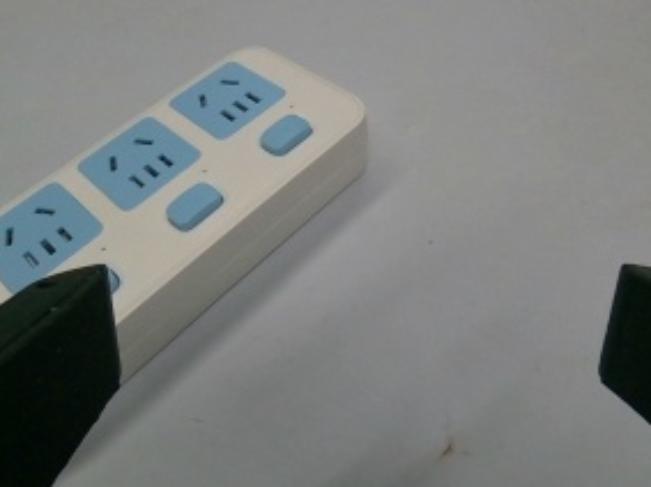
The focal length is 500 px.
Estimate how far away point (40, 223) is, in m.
0.165
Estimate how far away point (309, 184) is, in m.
0.176
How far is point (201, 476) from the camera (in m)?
0.147
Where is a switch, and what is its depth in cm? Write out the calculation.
Position in the image: (194, 207)
Opposite edges: (171, 224), (216, 188)
Span in the image = sqrt((216 - 171)^2 + (224 - 188)^2) = 58 px
Physical span ≈ 1.9 cm
Distance from the camera = focal length * physical span / span in the image = 500 * 1.9 / 58 = 16.4 cm
